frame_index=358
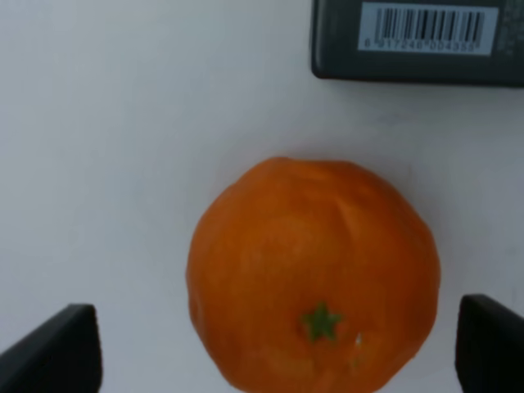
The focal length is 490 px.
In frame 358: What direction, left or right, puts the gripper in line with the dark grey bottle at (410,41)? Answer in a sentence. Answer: Relative to the gripper, the dark grey bottle at (410,41) is on the right.
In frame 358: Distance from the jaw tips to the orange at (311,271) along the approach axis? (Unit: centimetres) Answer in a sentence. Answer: Ignoring sideways offset, the orange at (311,271) is ahead of the fingertips along the gripper's pointing direction by 1.3 centimetres.
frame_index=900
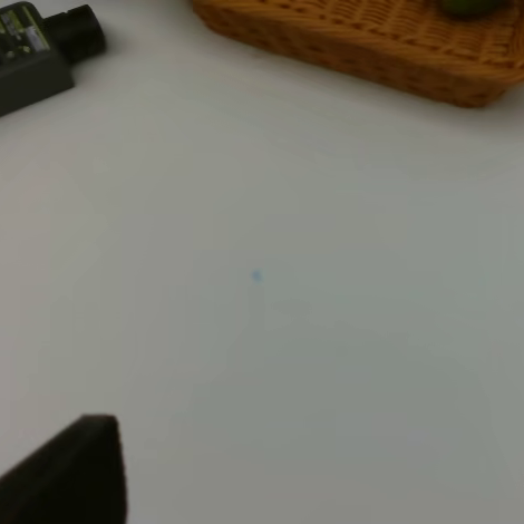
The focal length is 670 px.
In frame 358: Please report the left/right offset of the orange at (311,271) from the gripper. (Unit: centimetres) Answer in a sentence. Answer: Centering the tool tip on the orange at (311,271) calls for a sideways translation of 0.8 centimetres right.
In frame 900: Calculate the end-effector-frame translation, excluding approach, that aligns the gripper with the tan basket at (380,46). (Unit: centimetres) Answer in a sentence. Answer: You point straight at the tan basket at (380,46) after moving 2.6 centimetres right and 4.3 centimetres up.
